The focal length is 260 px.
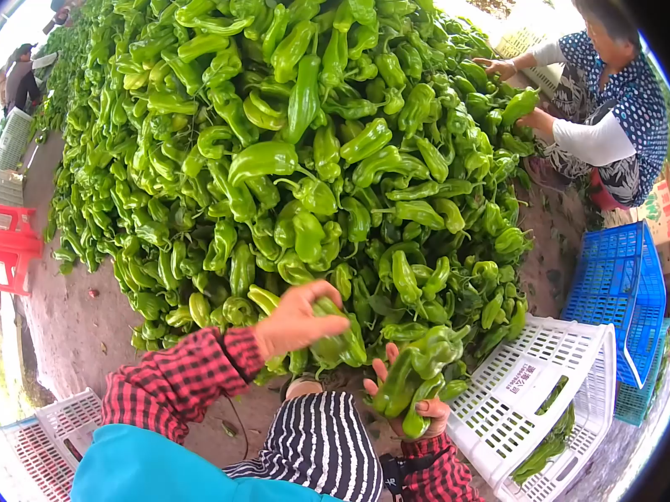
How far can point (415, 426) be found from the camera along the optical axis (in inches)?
9.87

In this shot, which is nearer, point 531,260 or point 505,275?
point 505,275

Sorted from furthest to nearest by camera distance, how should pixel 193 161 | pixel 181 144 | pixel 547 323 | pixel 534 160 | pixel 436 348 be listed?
pixel 534 160 → pixel 547 323 → pixel 181 144 → pixel 193 161 → pixel 436 348

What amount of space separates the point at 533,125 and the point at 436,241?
0.522 meters

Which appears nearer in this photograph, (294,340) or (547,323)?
(294,340)

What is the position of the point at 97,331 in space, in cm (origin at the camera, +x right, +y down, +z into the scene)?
(-83.5, 29.1, 58.4)

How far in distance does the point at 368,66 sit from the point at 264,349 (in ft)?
1.521

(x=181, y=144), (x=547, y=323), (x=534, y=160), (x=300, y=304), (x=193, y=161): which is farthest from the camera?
(x=534, y=160)

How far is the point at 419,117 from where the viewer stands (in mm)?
429

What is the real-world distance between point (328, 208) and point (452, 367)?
47.7cm

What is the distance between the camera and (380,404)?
0.283m

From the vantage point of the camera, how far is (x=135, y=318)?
0.621 m

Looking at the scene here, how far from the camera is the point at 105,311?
594 millimetres

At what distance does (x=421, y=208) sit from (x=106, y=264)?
3.053 feet

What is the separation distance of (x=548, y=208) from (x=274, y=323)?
2.919 feet

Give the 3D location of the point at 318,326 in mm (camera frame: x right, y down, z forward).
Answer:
(-17, 85, 281)

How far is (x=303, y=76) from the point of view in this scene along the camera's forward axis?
0.314 m

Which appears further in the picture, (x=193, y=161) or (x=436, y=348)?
(x=193, y=161)

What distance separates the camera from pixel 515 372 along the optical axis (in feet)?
1.468

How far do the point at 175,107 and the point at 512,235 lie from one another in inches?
29.29

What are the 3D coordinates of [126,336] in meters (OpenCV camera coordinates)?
(-0.657, 0.278, 0.588)

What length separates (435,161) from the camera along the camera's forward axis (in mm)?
464

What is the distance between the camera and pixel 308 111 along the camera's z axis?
0.342 m
